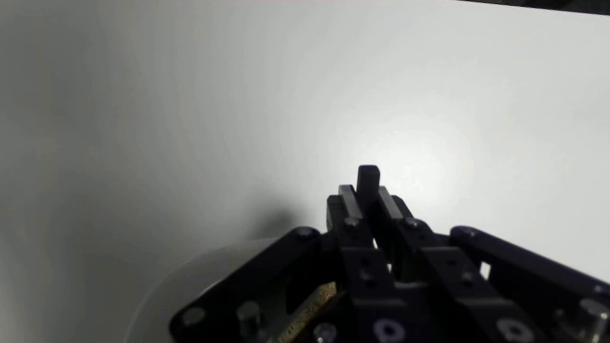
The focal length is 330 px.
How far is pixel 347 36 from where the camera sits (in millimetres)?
263

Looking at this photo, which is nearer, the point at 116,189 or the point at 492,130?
the point at 116,189

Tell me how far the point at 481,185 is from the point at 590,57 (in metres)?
0.148

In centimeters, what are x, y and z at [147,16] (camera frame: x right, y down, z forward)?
(-12.1, -11.9, 25.0)

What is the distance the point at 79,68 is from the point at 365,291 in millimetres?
265

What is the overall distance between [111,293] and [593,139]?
1.290 ft

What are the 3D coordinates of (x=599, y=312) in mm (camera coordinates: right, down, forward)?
(74, 36, 84)

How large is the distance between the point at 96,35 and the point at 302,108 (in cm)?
16.5

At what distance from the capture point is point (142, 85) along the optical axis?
24.6cm

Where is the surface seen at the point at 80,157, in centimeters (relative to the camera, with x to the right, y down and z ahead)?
(-16.3, -1.0, 23.7)

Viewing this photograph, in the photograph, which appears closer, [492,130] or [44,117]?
[44,117]

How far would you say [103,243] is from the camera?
234 millimetres

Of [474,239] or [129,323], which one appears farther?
[129,323]

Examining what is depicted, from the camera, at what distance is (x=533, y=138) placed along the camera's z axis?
0.269 meters

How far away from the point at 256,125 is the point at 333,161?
6.5 centimetres

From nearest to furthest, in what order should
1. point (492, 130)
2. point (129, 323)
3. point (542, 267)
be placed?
point (542, 267)
point (129, 323)
point (492, 130)

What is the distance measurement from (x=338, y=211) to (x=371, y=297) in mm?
60

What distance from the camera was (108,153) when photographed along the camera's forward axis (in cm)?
23.9

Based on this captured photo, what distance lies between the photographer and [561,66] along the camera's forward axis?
277 mm

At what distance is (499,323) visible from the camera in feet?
0.237

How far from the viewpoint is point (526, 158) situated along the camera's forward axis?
0.267m

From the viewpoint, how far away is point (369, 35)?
0.868ft

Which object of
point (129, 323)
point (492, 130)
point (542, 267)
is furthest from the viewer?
point (492, 130)
